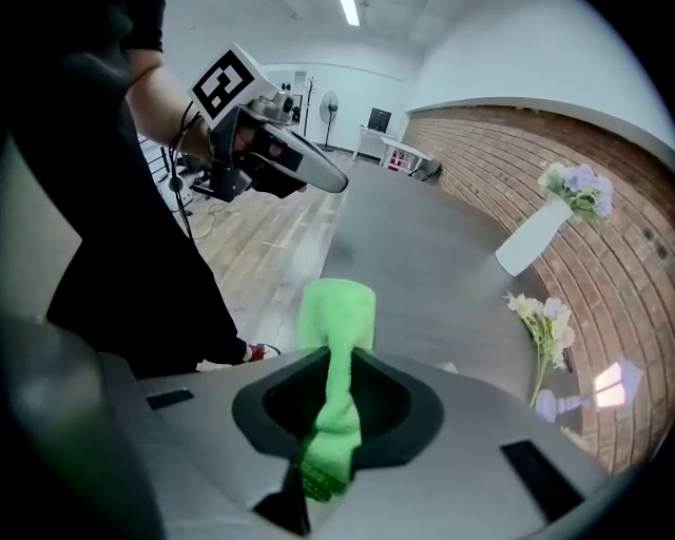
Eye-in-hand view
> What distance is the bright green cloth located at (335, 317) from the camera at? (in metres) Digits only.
0.118
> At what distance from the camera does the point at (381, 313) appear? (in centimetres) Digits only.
17.6
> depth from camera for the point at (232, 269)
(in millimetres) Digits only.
1009
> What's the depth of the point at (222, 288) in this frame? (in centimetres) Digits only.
90.4
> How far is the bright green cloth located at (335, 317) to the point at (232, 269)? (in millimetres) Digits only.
1169
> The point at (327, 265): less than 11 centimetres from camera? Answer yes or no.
no
